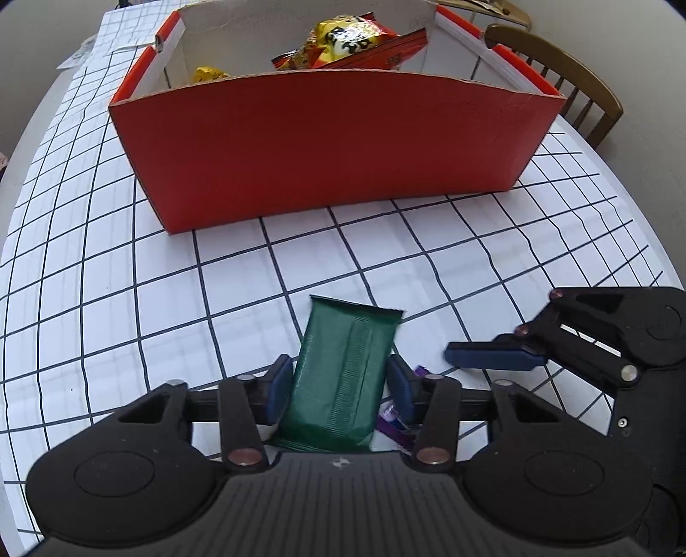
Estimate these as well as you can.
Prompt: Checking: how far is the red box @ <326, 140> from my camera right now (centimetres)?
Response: 16.1

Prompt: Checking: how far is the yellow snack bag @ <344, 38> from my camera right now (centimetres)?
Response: 18.2

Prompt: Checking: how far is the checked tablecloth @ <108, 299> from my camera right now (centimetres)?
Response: 17.4

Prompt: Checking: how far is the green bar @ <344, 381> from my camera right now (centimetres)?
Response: 14.8

